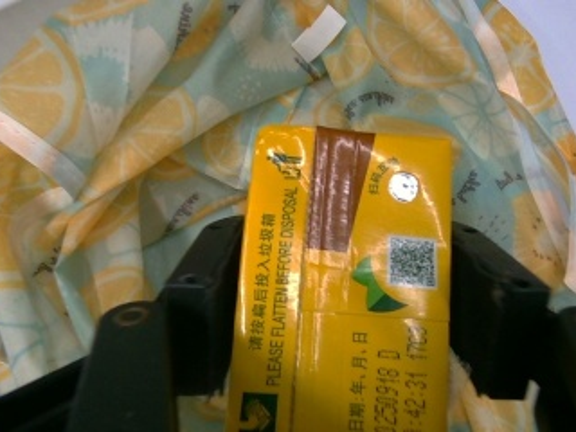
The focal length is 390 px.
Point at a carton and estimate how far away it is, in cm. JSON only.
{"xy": [350, 297], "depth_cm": 7.2}
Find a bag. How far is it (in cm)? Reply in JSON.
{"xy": [125, 135], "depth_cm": 13.0}
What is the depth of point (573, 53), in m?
0.22
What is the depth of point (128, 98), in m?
0.12
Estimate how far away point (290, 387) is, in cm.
6.3
